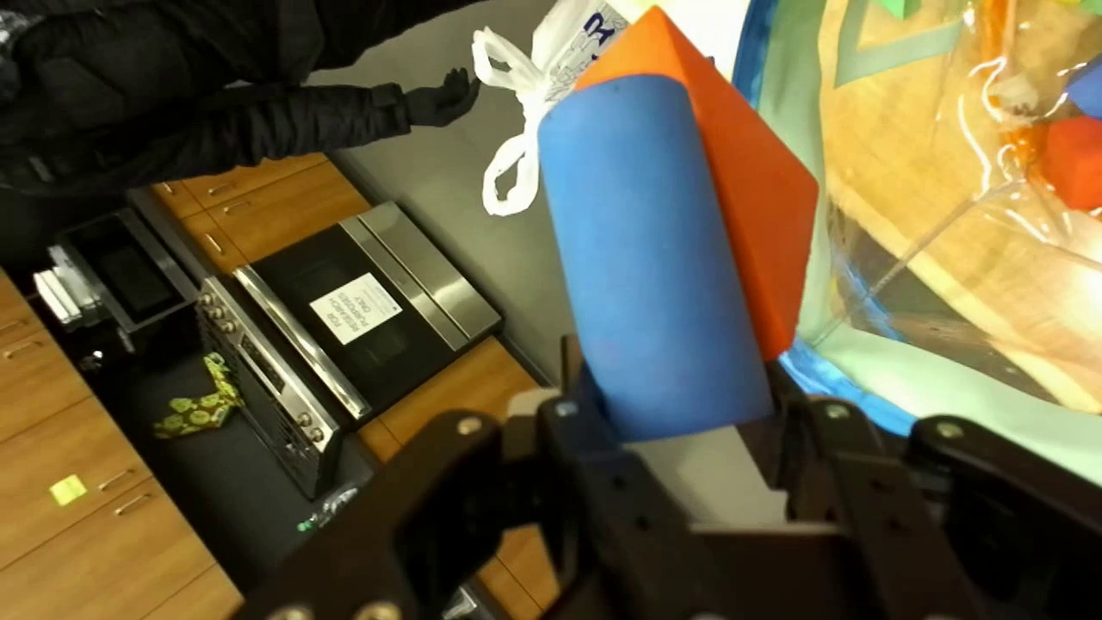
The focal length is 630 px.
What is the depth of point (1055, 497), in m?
0.099
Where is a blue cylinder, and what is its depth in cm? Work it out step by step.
Position in the image: (644, 248)
Edge pixels: (598, 85), (693, 432)
Size in pixels = sqrt((693 - 598)^2 + (432 - 85)^2) = 360 px
Physical size ≈ 7.7 cm
Depth = focal length * physical size / size in pixels = 630 * 7.7 / 360 = 13.5 cm
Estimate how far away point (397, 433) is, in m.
2.266
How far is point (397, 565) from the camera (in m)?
0.084
